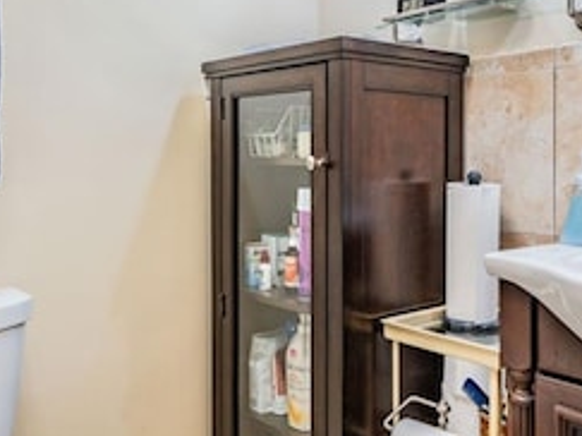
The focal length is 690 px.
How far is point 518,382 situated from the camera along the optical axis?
1.17 meters

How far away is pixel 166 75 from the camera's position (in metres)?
1.77

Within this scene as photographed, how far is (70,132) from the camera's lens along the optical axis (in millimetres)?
1625

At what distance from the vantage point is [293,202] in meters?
1.69

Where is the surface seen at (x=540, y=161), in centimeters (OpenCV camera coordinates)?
(55, -13, 151)

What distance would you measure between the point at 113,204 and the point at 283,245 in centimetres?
43

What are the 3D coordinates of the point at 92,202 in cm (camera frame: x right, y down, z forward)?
(-47, -4, 167)

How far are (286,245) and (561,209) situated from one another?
25.4 inches

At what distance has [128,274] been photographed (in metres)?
1.75

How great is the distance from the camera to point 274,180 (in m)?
1.74

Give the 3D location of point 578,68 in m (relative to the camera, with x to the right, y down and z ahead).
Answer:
(0.61, -0.32, 1.43)

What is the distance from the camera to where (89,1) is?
164 cm

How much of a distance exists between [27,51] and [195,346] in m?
0.86

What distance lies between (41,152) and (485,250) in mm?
1002

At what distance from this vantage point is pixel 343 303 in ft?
4.72

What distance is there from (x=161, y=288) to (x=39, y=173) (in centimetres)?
43

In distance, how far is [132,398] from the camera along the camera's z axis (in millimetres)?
1788

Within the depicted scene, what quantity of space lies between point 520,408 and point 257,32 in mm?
1263
